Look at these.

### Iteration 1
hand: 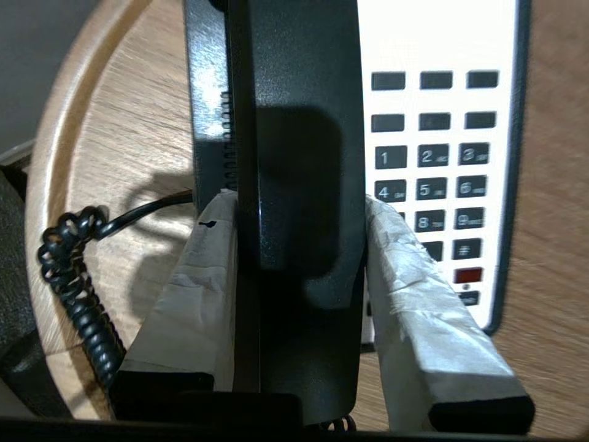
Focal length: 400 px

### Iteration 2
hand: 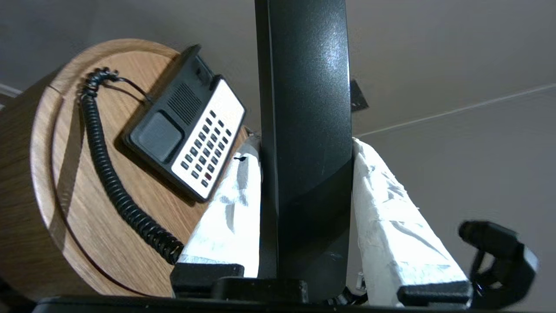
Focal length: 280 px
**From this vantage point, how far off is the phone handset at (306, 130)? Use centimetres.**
12.5

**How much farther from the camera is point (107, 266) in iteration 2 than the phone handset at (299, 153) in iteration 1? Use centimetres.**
22.7

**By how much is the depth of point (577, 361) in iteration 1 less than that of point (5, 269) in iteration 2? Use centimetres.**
5.2

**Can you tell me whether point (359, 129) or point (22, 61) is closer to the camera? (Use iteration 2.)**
point (22, 61)

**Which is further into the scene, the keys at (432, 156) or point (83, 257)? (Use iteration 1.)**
point (83, 257)

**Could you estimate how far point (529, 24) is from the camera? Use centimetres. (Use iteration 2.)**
63.5

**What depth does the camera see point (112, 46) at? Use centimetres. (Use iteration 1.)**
20.4

